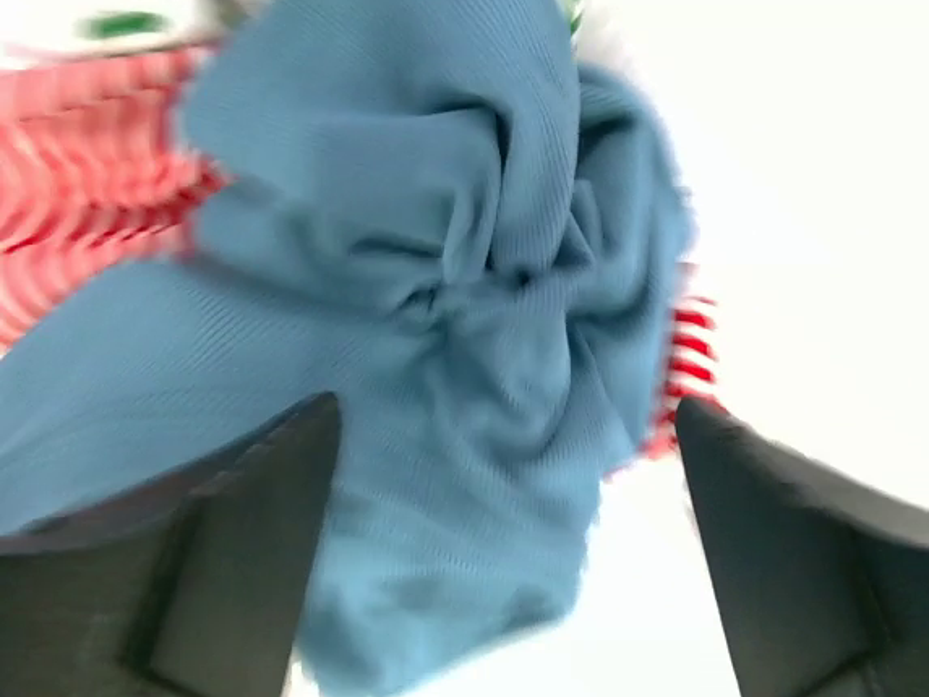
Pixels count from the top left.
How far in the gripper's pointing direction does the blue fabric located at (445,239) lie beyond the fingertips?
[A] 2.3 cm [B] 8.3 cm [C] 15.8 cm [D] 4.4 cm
D
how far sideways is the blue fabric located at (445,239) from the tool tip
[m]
0.019 m left
